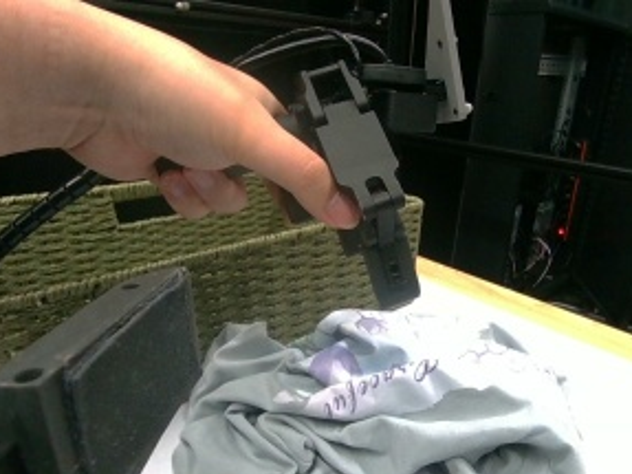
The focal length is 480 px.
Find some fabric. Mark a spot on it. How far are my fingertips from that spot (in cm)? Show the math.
Where the fingertips would meet: pixel (424, 292), depth ≈ 11.2 cm
Fabric: pixel (399, 393), depth ≈ 28.5 cm
Ahead = object depth - fingertip depth = 28.5 - 11.2 = 17.3 cm
Right of the fingertips ≈ -0.1 cm
Down from the fingertips ≈ 7.0 cm
Total distance = sqrt(ahead^2 + right^2 + down^2) = sqrt(17.3^2 + (-0.1)^2 + 7.0^2) = 18.7 cm
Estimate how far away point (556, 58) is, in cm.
187.2
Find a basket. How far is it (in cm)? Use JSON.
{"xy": [276, 276], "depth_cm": 40.0}
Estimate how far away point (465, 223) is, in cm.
154.1
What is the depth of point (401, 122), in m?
0.263
